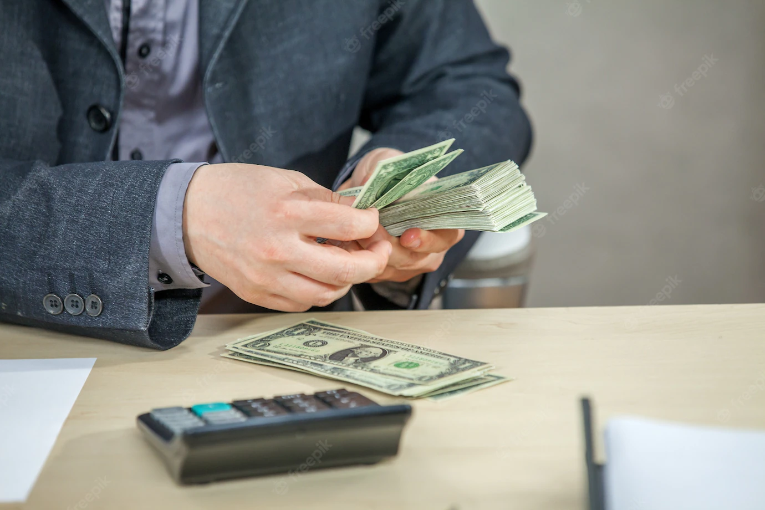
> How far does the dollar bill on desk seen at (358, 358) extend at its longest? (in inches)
6.0
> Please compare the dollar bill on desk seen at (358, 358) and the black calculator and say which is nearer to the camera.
black calculator
